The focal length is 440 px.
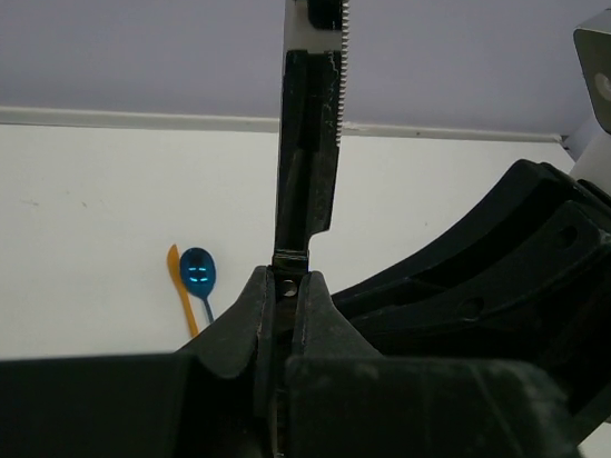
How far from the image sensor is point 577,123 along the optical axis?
3.133 feet

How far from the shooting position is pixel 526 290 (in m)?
0.127

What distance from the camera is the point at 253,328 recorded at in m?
0.092

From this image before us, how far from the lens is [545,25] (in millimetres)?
703

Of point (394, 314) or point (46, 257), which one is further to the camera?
point (46, 257)

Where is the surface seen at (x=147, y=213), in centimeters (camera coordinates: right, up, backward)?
(-19.1, 1.8, -52.7)

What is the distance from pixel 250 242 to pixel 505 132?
2.098 feet

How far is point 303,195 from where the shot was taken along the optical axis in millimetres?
130

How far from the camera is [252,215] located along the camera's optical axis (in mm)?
570

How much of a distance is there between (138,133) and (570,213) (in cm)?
58.0

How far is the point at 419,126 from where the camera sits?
82.5 cm

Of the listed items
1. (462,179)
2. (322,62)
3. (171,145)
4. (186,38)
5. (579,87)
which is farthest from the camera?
(579,87)

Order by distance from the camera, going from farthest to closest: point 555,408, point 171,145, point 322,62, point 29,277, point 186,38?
point 171,145 → point 186,38 → point 29,277 → point 322,62 → point 555,408

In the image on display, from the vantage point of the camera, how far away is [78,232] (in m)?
0.486

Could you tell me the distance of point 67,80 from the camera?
1.886 feet

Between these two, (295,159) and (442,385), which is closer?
(442,385)

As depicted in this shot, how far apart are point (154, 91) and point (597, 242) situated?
0.619m

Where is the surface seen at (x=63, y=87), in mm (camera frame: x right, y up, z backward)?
(-324, 190, -581)

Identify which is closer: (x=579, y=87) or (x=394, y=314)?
(x=394, y=314)

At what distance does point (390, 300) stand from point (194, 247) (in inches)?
14.32

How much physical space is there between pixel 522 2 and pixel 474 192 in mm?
300

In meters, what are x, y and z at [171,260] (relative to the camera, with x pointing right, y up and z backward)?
(-0.152, -0.036, -0.496)

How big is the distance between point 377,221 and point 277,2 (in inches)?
12.73
